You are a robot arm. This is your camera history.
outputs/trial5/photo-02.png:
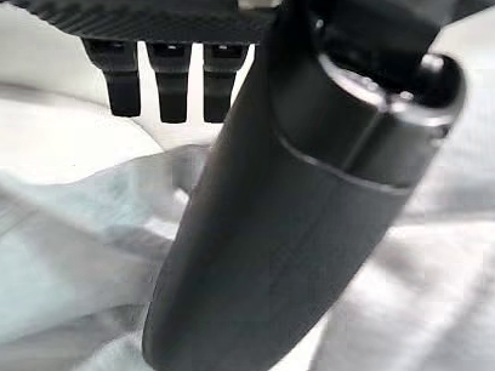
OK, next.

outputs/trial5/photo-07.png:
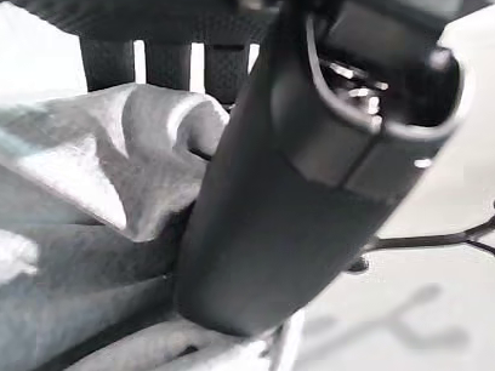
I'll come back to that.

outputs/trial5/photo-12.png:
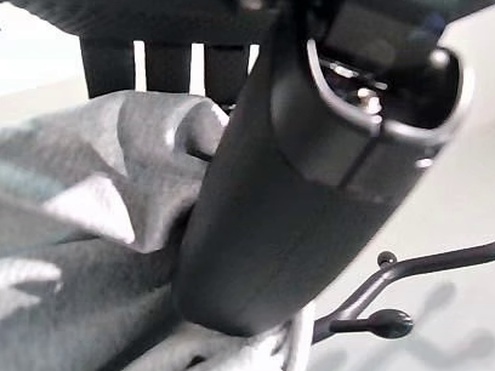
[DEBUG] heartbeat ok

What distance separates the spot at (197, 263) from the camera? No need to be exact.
Approximately 79mm
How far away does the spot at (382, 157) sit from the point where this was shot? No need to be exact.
Approximately 52mm
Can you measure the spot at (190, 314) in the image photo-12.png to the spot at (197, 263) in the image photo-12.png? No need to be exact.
Approximately 15mm
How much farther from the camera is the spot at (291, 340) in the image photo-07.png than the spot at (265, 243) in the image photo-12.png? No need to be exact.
25mm
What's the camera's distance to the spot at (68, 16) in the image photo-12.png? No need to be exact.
Approximately 68mm
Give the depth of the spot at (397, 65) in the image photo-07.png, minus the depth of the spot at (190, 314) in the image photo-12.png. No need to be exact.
-31mm
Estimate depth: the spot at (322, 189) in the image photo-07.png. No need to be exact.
Approximately 58mm
